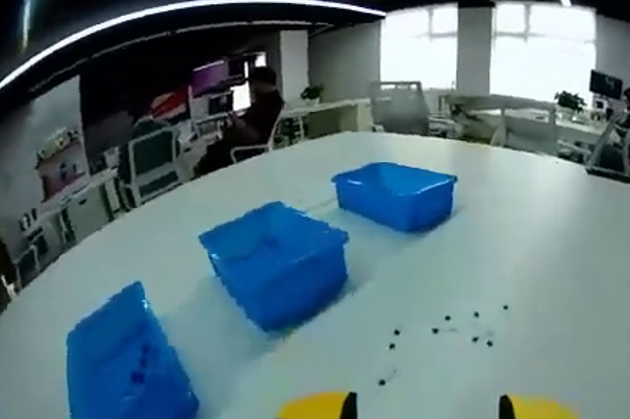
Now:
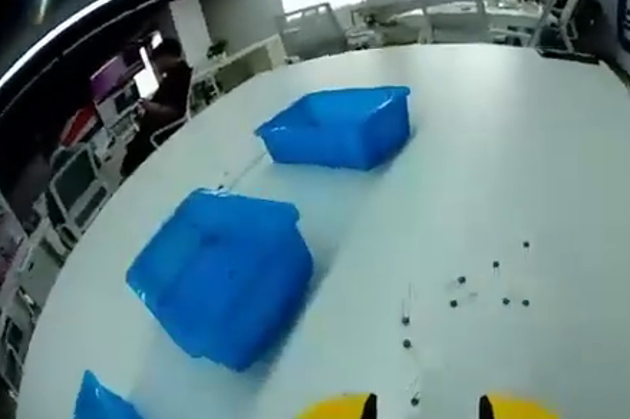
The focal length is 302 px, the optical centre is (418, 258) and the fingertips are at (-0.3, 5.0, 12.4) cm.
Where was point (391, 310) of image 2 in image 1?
[389, 325]
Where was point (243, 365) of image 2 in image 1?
[268, 327]
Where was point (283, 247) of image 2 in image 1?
[329, 257]
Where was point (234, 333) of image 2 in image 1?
[275, 298]
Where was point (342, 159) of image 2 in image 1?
[390, 219]
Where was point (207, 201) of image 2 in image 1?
[283, 211]
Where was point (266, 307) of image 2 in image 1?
[303, 292]
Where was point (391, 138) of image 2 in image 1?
[434, 213]
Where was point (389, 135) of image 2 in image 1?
[433, 211]
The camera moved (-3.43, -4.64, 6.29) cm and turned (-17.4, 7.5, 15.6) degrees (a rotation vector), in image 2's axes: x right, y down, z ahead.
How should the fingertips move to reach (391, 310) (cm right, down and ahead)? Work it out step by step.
In image 1: (389, 325)
Lens distortion: small
With the camera's turn undone = (389, 325) rotated by (17.4, -7.5, -15.6) degrees = (356, 244)
Disparity in y = 244 − 310 = -66 px
Pixels from centre = 244 − 258 = -14 px
Depth = (focal length × move down − pixels from centre × move ahead) / disparity = (302 × (-4.64) − (-14) × 6.29) / (-66) = (-1401.28 − (-88.06)) / (-66) = -1313.22 / (-66) = 19.9 cm
Right of the camera = (x − centre x) × depth / focal length = (391 − 418) × 19.9 / 302 = -1.8 cm
Down from the camera = (y − centre y) × depth / focal length = (310 − 258) × 19.9 / 302 = 3.4 cm
From the fingertips = (right, down, depth) − fingertips = (-1.8, 3.4, 19.9) − (-0.3, 5.0, 12.4) = (-1.5, -1.6, 7.5) cm
Between the fingers? no
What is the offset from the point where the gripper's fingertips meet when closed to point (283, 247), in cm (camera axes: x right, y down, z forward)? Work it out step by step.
In image 1: (329, 257)
Lens distortion: small
With the camera's turn undone = (329, 257) rotated by (17.4, -7.5, -15.6) degrees = (270, 194)
Disparity in y = 194 − 247 = -53 px
Pixels from centre = 194 − 258 = -64 px
Depth = (focal length × move down − pixels from centre × move ahead) / disparity = (302 × (-4.64) − (-64) × 6.29) / (-53) = (-1401.28 − (-402.56)) / (-53) = -998.72 / (-53) = 18.8 cm
Right of the camera ≈ -9.0 cm
Down from the camera ≈ -0.7 cm
From the fingertips = (right, down, depth) − fingertips = (-9.0, -0.7, 18.8) − (-0.3, 5.0, 12.4) = (-8.7, -5.7, 6.4) cm
Between the fingers? no
